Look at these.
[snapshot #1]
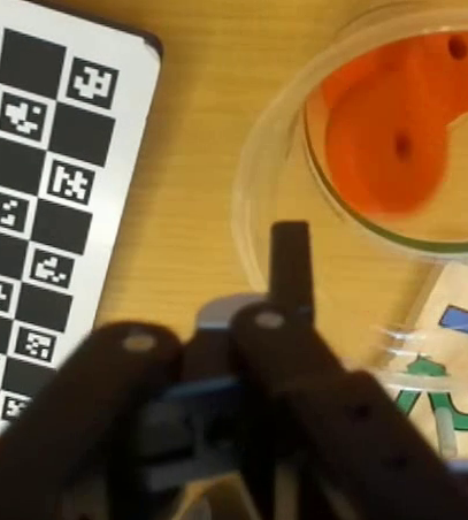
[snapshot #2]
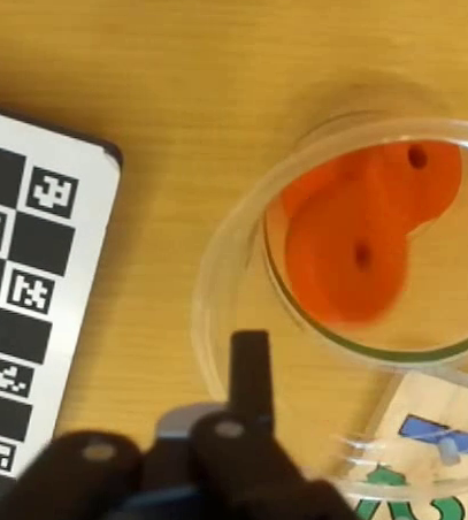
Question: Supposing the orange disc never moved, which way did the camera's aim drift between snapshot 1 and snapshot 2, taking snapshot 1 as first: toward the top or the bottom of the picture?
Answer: The top

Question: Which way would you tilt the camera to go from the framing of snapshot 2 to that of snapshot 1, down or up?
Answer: Down

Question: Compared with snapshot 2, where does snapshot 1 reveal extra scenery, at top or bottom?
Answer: Bottom

